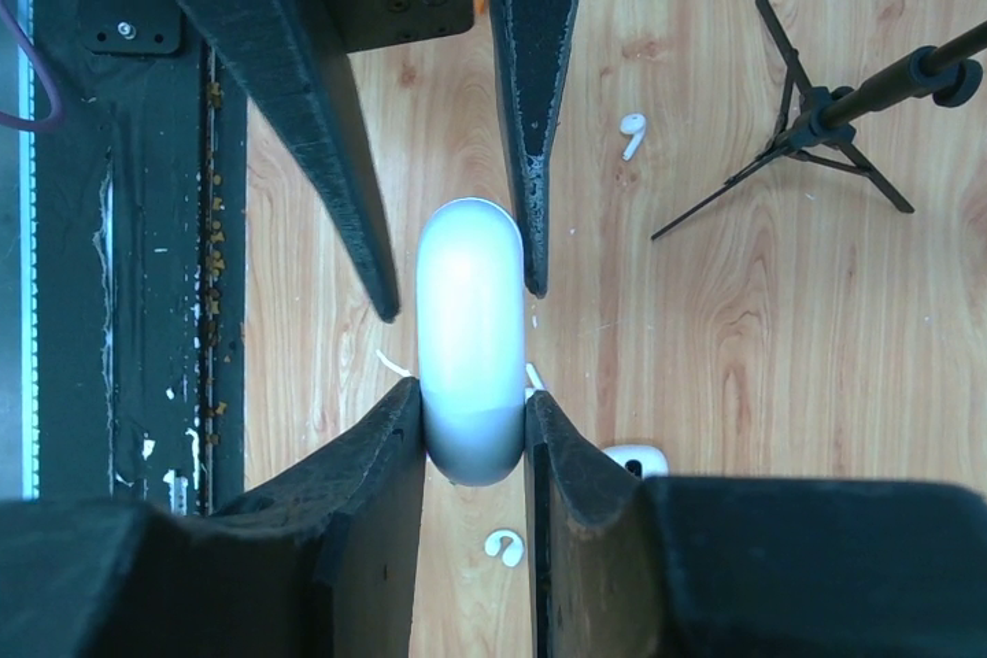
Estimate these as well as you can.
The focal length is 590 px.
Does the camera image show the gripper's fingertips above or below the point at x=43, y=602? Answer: Above.
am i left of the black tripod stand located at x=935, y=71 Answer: Yes
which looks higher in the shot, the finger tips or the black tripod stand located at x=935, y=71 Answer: The black tripod stand located at x=935, y=71.
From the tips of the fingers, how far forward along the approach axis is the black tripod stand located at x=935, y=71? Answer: 6.9 in.
